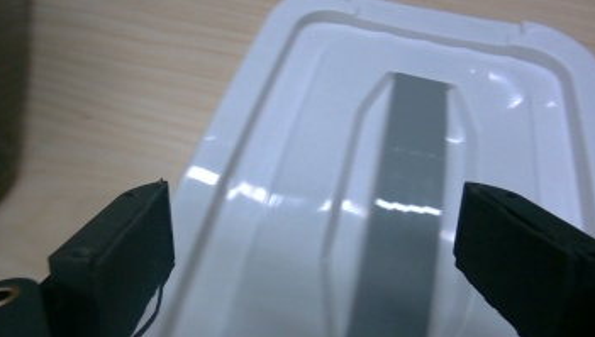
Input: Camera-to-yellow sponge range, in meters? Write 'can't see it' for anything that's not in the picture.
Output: can't see it
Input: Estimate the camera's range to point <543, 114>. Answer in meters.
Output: Estimated at 0.179 m.
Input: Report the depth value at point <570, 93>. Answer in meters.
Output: Approximately 0.181 m.
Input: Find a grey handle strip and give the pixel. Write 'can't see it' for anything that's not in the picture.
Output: <407, 227>
